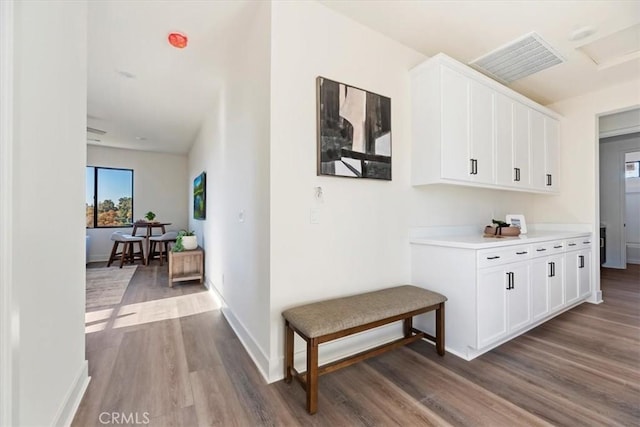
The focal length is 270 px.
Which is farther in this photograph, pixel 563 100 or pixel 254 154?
pixel 563 100

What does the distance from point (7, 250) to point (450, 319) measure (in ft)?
8.25

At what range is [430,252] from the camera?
2.27 metres

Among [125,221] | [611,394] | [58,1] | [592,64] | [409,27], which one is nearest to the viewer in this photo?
[58,1]

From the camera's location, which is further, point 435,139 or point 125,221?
point 125,221

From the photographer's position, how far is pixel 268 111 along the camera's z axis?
1.79m

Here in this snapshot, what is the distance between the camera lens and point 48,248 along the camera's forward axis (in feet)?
4.04

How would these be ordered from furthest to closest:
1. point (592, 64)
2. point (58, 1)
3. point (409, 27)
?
point (592, 64), point (409, 27), point (58, 1)

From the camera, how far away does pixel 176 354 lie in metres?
2.06

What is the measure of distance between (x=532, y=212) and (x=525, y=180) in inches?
47.2

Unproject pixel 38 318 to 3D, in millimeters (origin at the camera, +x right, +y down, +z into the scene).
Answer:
(-1185, 442, 1131)

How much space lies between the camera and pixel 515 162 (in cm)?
284

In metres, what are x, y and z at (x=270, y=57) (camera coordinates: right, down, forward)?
(-0.32, -1.02, 1.76)

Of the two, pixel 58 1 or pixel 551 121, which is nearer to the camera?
pixel 58 1

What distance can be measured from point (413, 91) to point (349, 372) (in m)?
2.35

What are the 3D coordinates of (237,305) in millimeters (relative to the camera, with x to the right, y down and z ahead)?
(-761, 849, 2479)

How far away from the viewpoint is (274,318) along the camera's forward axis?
69.3 inches

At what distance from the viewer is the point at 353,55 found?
210 centimetres

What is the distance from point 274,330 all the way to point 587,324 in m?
3.05

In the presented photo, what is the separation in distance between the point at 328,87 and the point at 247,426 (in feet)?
6.91

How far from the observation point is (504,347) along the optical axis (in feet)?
7.15

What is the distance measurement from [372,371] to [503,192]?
2818 millimetres

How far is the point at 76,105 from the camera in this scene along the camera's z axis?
5.15ft
